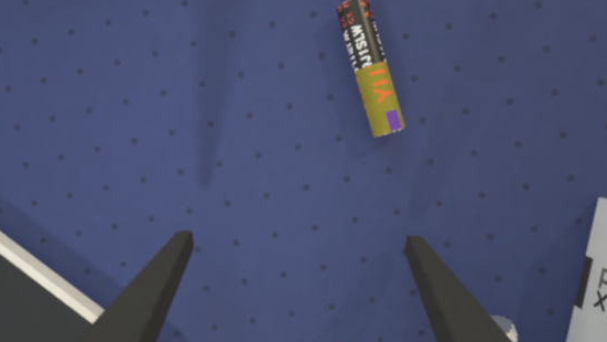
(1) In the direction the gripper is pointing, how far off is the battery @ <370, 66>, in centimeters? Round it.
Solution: 2 cm
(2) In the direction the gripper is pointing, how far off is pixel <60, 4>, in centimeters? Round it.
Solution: 5 cm
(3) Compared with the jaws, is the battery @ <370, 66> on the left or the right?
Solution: right
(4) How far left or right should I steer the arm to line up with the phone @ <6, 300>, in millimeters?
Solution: 105 mm to the left
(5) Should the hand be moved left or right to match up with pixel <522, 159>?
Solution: right
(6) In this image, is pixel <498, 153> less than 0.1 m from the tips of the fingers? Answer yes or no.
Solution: yes
